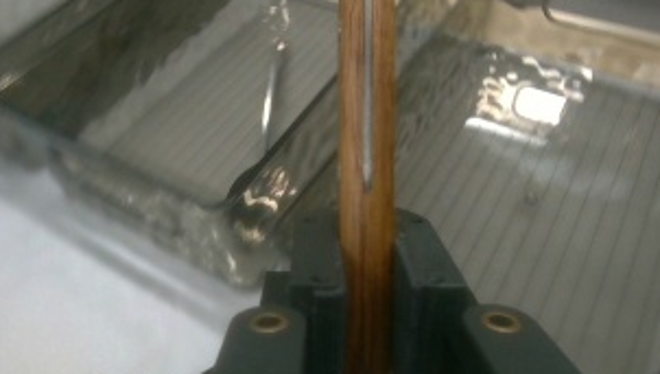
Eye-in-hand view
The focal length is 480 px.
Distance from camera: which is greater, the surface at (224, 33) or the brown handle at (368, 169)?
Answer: The farther one is the surface at (224, 33).
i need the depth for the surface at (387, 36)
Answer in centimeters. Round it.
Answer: That's 9 cm.
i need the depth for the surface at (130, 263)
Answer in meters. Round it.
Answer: 0.26 m.
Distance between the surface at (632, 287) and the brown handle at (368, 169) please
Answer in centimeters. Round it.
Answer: Around 21 cm.
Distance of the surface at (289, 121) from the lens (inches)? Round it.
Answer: 13 in or so.
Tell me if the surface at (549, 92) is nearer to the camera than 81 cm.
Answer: Yes
